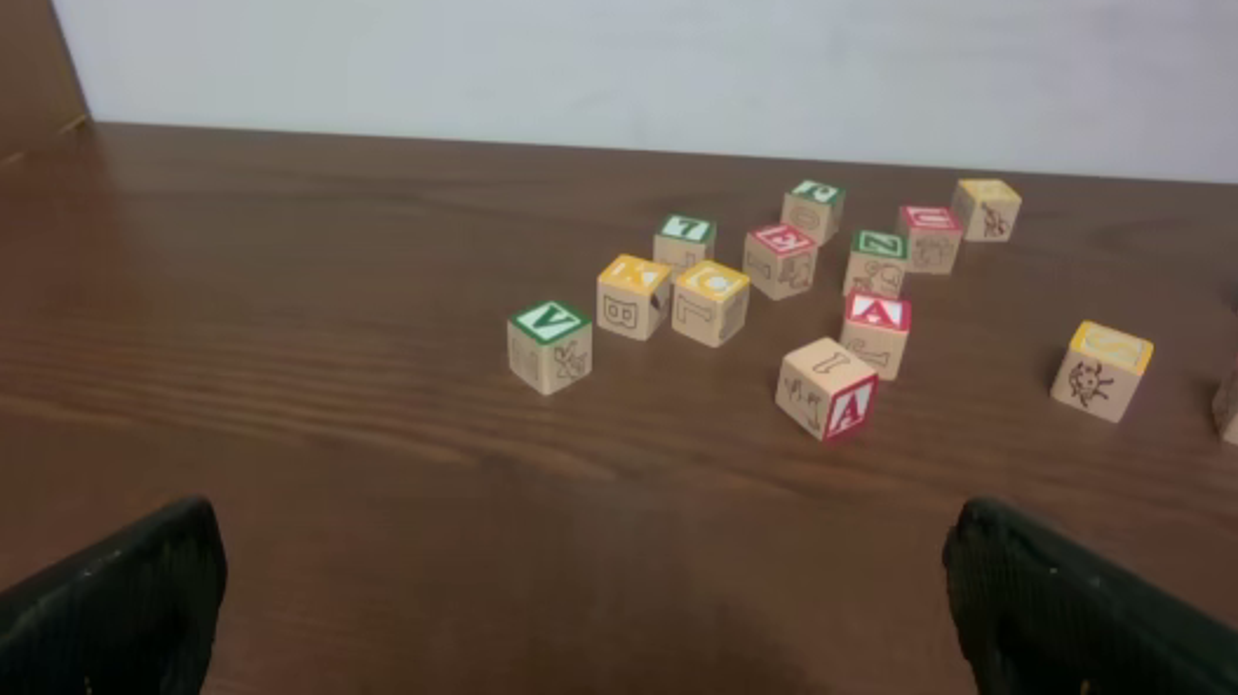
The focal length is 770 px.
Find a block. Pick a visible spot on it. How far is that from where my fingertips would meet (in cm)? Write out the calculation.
Where the fingertips would meet: pixel (572, 543), depth ≈ 9.5 cm
Block: pixel (1098, 379), depth ≈ 34.3 cm
Forward = object depth - fingertip depth = 34.3 - 9.5 = 24.8 cm
Right of the fingertips ≈ 23.6 cm
Down from the fingertips ≈ 1.4 cm
Distance = √(forward² + right² + down²) = √(24.8² + 23.6² + 1.4²) = 34.3 cm
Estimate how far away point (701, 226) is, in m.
0.45
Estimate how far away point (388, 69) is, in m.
0.62
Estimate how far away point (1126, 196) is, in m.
0.55
